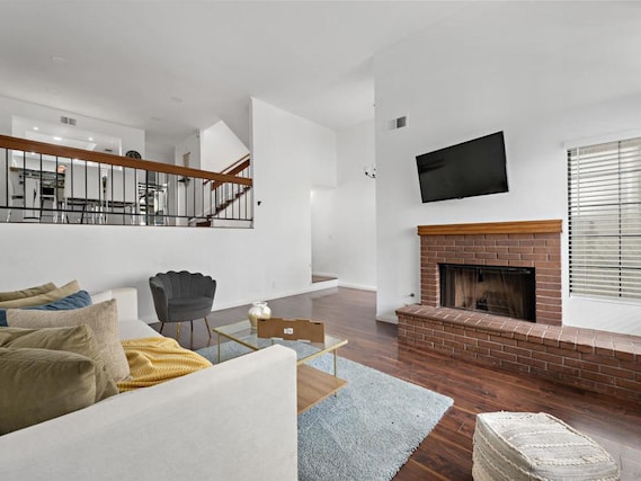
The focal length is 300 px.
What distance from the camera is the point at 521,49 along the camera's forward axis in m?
2.78

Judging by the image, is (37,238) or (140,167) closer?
(37,238)

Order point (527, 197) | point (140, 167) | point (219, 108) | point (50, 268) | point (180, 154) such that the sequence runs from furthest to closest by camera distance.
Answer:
point (180, 154)
point (219, 108)
point (140, 167)
point (50, 268)
point (527, 197)

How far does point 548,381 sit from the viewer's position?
2.22 m

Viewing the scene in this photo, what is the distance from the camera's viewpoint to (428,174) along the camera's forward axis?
3.34m

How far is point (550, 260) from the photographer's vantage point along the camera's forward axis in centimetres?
256

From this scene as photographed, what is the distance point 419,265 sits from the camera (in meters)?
3.51

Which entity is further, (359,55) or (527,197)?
(359,55)

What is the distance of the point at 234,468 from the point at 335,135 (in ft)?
21.6

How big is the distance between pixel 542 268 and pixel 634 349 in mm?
817

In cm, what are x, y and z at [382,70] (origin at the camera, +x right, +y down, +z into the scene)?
(83, -225, 391)

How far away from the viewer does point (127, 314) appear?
8.81ft

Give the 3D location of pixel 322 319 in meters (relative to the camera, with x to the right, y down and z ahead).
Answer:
(0.04, 1.06, 3.99)

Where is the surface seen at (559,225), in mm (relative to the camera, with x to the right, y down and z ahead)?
(2066, -126, 2505)

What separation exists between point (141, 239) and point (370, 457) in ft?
12.0

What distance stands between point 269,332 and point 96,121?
678 centimetres

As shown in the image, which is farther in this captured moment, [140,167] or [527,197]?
[140,167]

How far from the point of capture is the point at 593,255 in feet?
8.12

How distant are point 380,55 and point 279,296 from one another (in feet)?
13.4

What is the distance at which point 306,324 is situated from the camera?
1.99m

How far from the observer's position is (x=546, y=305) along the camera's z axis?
2.58 m

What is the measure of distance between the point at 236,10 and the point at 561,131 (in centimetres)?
350

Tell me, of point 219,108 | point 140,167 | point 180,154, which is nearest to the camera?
point 140,167
